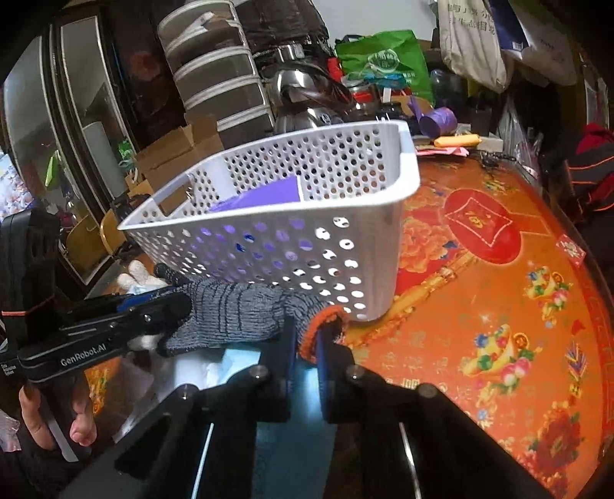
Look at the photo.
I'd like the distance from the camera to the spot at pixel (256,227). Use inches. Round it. That's 5 inches.
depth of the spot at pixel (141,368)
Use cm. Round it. 21 centimeters or so.
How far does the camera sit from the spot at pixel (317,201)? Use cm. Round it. 11 centimeters.
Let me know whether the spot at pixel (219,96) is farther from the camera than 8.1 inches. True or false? true
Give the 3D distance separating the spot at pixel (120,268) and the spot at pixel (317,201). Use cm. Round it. Best guess: 54 centimeters.
